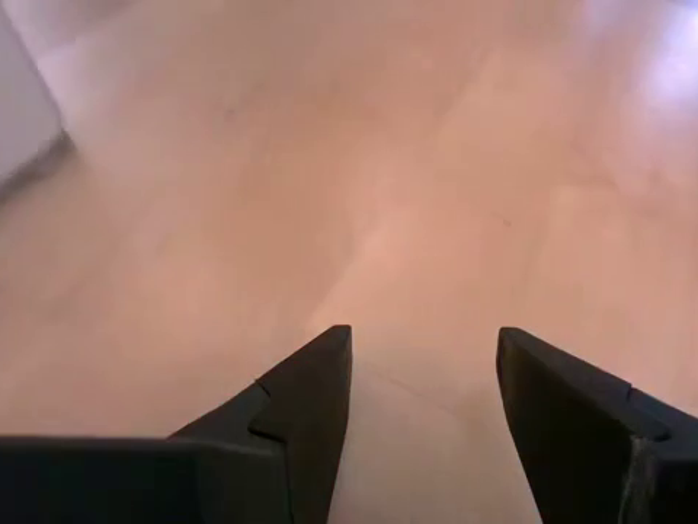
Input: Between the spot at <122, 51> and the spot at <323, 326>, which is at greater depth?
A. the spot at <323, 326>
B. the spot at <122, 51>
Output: B
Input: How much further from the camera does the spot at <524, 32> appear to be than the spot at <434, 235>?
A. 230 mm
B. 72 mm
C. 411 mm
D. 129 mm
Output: B
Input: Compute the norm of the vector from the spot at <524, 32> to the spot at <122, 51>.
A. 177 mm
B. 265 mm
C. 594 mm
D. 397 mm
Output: A
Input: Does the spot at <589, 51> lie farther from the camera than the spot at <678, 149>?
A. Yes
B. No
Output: A
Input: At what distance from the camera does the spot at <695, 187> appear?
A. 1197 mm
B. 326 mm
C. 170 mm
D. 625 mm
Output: C
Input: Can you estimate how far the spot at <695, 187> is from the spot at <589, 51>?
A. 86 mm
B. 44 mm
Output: A
